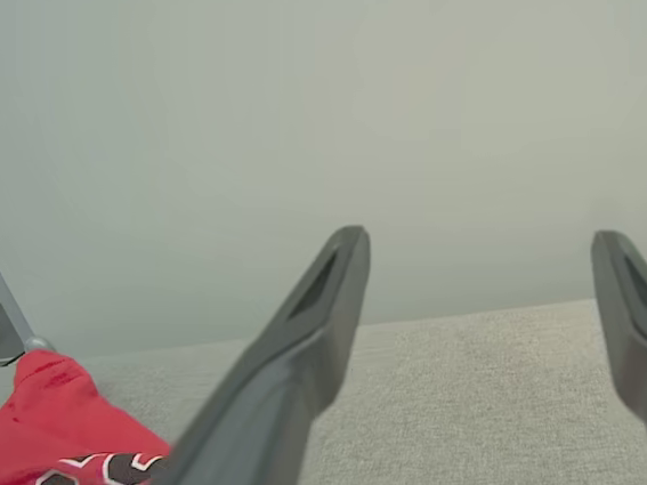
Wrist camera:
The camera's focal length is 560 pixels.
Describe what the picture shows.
Two grey gripper fingers are held open in front of a plain pale wall-like surface and a light textured surface, with a patterned red fabric item at the lower left.

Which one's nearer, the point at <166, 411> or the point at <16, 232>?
the point at <166, 411>

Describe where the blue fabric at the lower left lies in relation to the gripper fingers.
The fabric at the lower left is red, not blue, and it lies to the left of the gripper fingers.

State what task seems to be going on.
Possibly handling a red fabric item

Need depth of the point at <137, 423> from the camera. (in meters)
0.377 m

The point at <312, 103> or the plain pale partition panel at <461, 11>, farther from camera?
the point at <312, 103>

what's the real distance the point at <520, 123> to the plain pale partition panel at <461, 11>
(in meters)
0.118 m

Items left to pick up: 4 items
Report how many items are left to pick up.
There are 4 items left to pick up.

